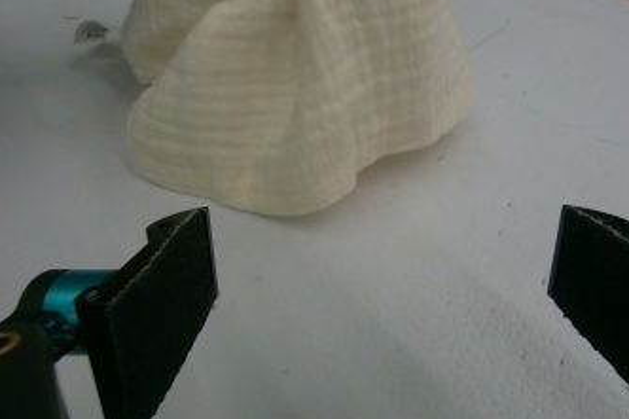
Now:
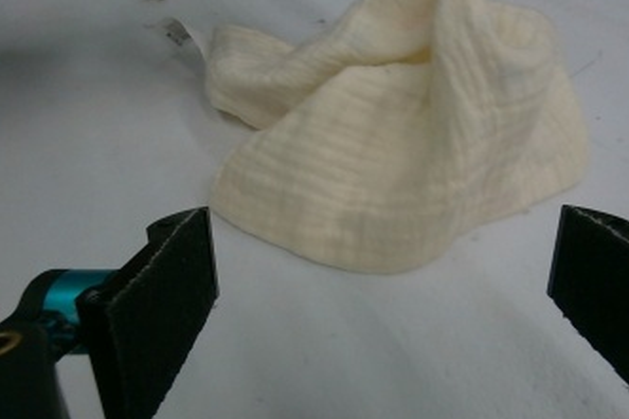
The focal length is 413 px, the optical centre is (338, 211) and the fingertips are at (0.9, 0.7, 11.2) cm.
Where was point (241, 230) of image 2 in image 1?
[168, 190]
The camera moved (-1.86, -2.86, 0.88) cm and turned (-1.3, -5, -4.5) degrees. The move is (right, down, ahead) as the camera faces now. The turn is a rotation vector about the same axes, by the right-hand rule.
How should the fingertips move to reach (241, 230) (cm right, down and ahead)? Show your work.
Match in image 1: (168, 190)
Lens distortion: small
Without the rotation = (168, 190) rotated by (1.3, 5, 4.5) degrees = (211, 170)
Parallax in y = 170 - 230 = -60 px
Pixels from centre = 170 - 211 = -41 px
Depth = (focal length * move down - pixels from centre * move ahead) / parallax = (413 * (-2.86) - (-41) * 0.88) / (-60) = (-1181.18 - (-36.08)) / (-60) = -1145.1 / (-60) = 19.1 cm
Right of the camera = (x - centre x) * depth / focal length = (241 - 338) * 19.1 / 413 = -4.5 cm
Down from the camera = (y - centre y) * depth / focal length = (230 - 211) * 19.1 / 413 = 0.9 cm
Offset = (right, down, depth) - fingertips = (-4.5, 0.9, 19.1) - (0.9, 0.7, 11.2) = (-5.4, 0.2, 7.9) cm
Is that point where the fingertips would close? no
